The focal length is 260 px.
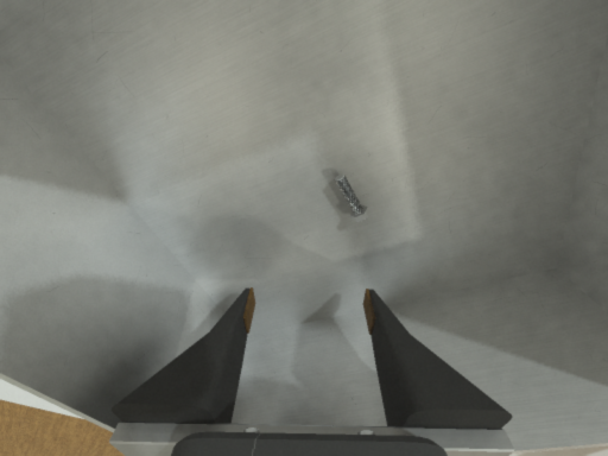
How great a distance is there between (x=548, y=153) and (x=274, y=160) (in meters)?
0.12

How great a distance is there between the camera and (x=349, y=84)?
9.5 cm

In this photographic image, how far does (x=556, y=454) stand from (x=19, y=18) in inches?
23.41

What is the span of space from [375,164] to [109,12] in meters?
0.11

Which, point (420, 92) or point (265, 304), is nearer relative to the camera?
point (420, 92)

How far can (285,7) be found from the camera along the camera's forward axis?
83 millimetres

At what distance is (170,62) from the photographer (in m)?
0.09

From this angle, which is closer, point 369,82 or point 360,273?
point 369,82

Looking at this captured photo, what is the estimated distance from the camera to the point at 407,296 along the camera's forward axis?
159mm

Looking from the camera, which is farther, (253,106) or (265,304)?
(265,304)

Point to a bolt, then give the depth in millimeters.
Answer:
(350, 197), 114 millimeters

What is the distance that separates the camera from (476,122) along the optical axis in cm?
10.1

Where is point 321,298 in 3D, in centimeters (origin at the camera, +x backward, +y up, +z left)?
(-16.2, -4.4, -1.1)

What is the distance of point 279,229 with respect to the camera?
0.13 metres

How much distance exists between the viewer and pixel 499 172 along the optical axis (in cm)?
11.3

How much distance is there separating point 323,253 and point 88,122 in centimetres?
11.9

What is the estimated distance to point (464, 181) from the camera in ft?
0.38

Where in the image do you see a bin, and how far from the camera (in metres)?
(240, 191), 0.121 metres

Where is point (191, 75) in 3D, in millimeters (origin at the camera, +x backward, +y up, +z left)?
(-94, 56, 41)
